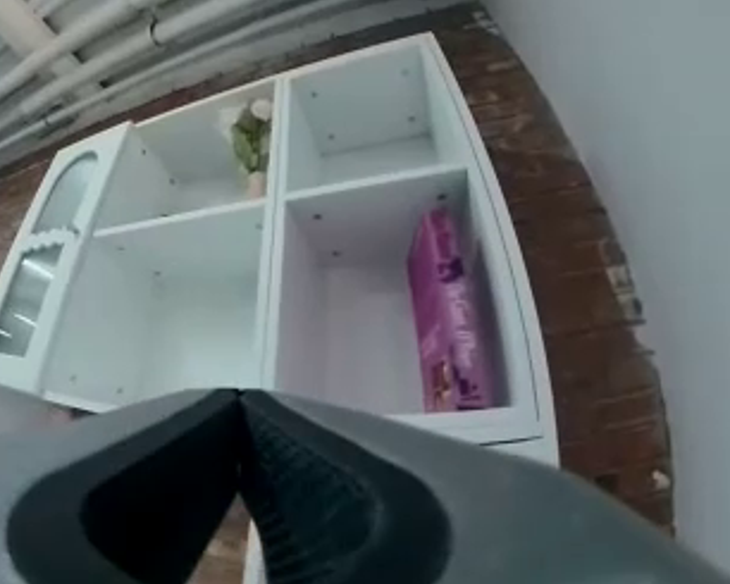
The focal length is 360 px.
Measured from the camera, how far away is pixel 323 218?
1.865 feet

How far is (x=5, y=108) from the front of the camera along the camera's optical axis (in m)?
1.168

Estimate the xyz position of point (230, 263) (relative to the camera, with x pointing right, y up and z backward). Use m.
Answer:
(-0.273, 0.052, -0.708)

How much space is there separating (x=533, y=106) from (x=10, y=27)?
2292 mm

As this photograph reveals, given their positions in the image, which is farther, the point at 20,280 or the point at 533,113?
the point at 533,113

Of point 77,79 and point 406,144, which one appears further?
point 77,79

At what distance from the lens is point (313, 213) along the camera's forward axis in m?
0.555

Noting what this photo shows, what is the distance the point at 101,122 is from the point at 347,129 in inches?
58.25

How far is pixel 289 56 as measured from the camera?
3.984 ft

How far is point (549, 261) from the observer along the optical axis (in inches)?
29.75

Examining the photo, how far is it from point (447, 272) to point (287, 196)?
10.00 inches

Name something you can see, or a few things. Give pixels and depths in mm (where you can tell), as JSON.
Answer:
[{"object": "plain white wall", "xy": [719, 77]}, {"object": "magenta book", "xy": [444, 311], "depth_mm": 440}, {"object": "small potted plant", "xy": [254, 139], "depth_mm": 645}]

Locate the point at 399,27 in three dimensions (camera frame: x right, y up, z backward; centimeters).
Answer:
(19.2, 96.3, -115.9)

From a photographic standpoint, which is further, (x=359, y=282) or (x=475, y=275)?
(x=359, y=282)

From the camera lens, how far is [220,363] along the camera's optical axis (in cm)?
70.5

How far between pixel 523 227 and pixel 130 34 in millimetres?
1638

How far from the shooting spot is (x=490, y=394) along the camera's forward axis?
1.346 feet

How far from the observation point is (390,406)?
0.633 metres
